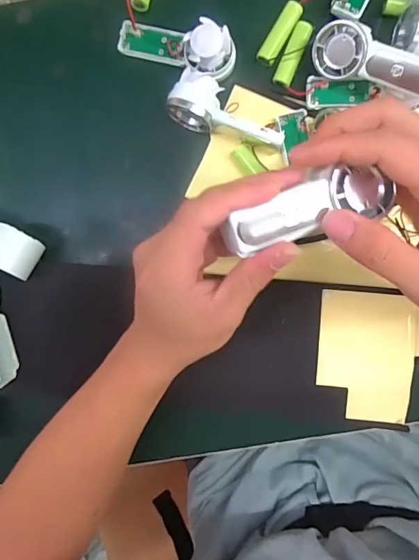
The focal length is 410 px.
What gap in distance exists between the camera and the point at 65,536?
304mm

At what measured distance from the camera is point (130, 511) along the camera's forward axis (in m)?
0.718

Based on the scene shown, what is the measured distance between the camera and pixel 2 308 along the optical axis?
13.69 inches

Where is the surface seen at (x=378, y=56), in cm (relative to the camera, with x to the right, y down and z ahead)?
(11.9, -15.8, 27.3)

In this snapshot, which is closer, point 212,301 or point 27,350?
point 212,301

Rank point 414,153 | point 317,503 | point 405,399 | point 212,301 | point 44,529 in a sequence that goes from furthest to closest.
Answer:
point 317,503
point 405,399
point 44,529
point 212,301
point 414,153

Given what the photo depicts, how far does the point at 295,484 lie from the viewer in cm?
42.5

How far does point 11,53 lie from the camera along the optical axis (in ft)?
1.104

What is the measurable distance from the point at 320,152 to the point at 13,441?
0.335 meters

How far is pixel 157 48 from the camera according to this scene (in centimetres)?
32.2

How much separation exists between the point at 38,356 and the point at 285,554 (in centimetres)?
25.0

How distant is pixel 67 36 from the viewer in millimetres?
330

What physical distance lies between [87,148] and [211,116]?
11.2cm

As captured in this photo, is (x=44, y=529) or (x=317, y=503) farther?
(x=317, y=503)

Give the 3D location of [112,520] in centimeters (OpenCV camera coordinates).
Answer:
(-15.4, 38.1, 70.7)

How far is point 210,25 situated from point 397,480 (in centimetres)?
42.7

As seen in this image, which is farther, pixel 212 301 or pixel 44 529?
pixel 44 529

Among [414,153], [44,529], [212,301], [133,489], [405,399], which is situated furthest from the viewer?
[133,489]

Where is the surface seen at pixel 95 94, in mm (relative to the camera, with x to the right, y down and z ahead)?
(-94, -155, 334)

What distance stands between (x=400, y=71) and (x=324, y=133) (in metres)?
0.111

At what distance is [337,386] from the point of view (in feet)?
1.090

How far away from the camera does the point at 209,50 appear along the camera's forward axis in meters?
0.295

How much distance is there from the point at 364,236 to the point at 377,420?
194mm
